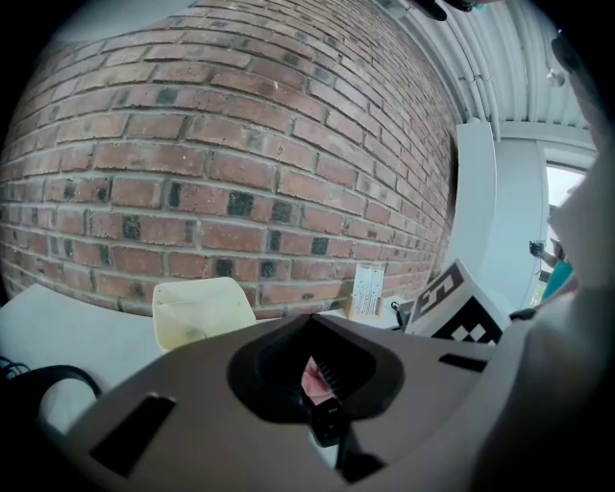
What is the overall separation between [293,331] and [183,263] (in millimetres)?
243

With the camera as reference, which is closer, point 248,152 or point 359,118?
point 248,152

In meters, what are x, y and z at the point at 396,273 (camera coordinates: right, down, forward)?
(0.364, 0.118, 0.539)

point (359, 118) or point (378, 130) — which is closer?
point (359, 118)

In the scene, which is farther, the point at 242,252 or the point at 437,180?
the point at 437,180

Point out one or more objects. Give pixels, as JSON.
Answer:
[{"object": "pink cloth", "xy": [314, 380]}]

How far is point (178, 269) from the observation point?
202 millimetres

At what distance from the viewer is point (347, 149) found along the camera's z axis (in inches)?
11.87

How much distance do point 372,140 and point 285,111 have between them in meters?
0.247

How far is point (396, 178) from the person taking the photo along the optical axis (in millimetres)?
408

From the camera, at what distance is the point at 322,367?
0.084 m

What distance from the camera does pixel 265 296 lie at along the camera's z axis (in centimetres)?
29.4

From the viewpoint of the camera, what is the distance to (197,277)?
8.72 inches

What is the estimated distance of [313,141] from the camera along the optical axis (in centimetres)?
26.2

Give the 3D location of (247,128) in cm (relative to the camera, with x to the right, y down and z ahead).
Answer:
(-10.6, -20.4, 20.1)

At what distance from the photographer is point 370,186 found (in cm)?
36.2

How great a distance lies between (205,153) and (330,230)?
289mm

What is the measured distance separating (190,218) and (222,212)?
54 mm
